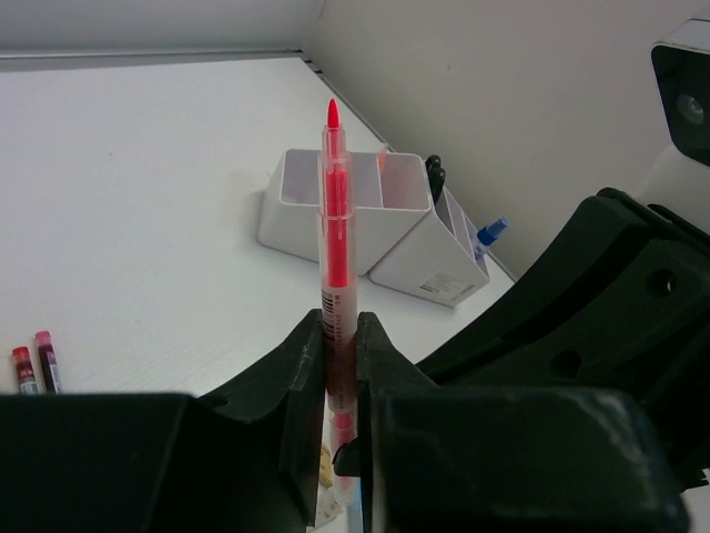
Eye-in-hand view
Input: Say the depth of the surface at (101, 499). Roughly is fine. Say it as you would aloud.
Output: Three centimetres.
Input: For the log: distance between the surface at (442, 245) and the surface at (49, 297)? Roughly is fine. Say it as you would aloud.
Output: Thirty-seven centimetres.
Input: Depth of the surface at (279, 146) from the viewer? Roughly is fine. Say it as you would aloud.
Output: Sixty centimetres.
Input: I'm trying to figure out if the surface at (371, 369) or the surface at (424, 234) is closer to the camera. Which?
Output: The surface at (371, 369).
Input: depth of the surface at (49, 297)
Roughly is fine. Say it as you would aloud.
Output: Thirty-four centimetres.
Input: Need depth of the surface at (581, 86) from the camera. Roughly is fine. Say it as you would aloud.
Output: Sixty-four centimetres.
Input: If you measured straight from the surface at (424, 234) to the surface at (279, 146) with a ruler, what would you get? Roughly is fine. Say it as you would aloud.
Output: Twenty-six centimetres.
